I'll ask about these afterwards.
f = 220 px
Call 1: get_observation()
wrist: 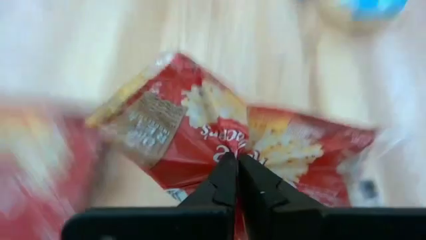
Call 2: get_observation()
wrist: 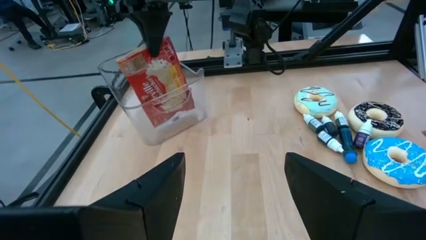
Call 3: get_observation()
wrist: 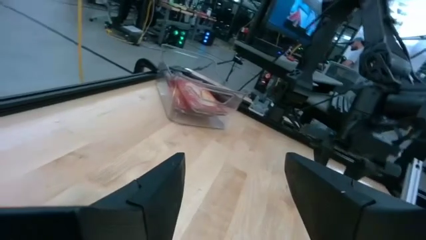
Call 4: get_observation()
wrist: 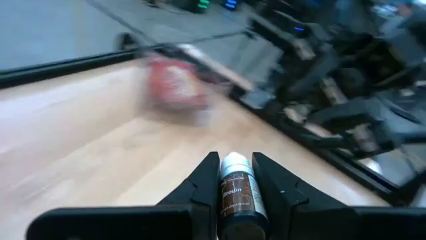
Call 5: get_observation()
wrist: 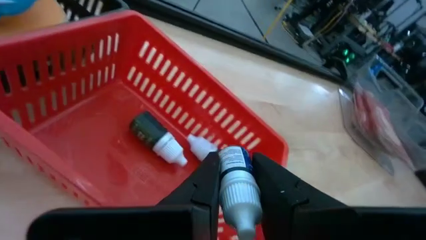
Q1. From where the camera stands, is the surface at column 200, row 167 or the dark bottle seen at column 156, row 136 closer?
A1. the surface at column 200, row 167

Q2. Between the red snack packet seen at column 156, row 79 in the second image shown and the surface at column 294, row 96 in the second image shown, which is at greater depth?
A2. the surface at column 294, row 96 in the second image shown

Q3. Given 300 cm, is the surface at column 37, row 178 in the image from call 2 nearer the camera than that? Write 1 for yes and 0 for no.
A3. 1

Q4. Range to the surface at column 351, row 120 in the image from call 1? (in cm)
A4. 18.5 cm

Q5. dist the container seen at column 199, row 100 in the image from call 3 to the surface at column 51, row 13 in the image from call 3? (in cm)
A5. 469.6 cm

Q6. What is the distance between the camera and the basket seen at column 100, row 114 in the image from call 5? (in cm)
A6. 15.6 cm

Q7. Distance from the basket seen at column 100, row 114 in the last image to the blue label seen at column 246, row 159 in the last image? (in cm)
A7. 11.5 cm

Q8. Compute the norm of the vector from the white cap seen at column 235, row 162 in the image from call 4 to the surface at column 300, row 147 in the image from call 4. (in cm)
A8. 50.0 cm

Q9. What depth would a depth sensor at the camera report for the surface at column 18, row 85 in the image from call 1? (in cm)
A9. 20.9 cm

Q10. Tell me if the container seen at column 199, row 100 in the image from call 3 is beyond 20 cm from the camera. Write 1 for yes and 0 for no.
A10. 1

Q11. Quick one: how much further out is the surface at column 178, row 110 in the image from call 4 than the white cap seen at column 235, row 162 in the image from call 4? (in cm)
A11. 32.5 cm

